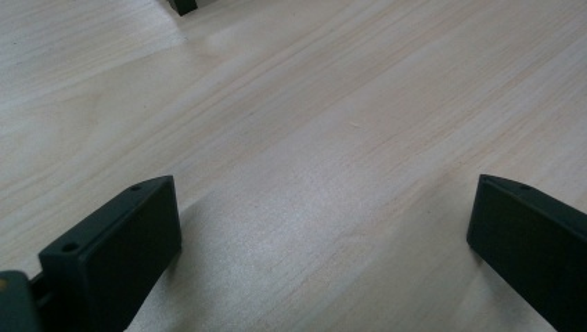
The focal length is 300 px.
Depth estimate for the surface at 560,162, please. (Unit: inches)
Maybe 4.7 in.
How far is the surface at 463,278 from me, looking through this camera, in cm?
10.1 cm, roughly.
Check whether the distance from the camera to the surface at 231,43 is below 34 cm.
yes
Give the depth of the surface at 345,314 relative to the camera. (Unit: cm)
The surface at 345,314 sits about 9.6 cm away.
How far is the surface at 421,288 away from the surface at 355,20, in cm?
About 12.8 cm apart.
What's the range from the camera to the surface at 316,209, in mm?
That's 110 mm.
